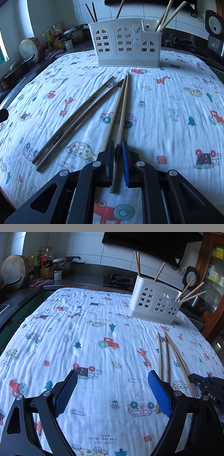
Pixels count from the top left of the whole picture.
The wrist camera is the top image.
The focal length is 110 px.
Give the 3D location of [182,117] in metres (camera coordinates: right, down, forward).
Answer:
(0.112, 0.008, 0.142)

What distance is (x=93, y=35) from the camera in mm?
239

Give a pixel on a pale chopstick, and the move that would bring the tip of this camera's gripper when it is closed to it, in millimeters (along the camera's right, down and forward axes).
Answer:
(123,110), offset (11, -45, 37)

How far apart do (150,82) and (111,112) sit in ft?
0.378

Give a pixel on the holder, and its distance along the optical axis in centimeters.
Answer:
(126, 41), 23.0 centimeters

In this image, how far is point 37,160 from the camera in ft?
0.407

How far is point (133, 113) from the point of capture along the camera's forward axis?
162 mm

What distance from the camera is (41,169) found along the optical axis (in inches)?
4.57

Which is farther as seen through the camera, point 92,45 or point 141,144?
point 92,45

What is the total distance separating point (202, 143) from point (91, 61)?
39.6cm

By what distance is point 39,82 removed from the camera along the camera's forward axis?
32.9 centimetres

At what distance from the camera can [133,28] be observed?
0.196 meters

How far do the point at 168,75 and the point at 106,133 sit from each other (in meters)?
0.212

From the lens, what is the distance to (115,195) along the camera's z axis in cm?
8.9

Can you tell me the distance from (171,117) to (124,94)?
0.091 m

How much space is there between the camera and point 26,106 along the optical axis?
23.9 cm

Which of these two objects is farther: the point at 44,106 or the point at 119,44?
the point at 119,44

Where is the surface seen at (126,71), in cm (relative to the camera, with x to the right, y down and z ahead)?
(3.8, -10.8, 26.3)

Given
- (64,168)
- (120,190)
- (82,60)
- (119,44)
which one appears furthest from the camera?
(82,60)
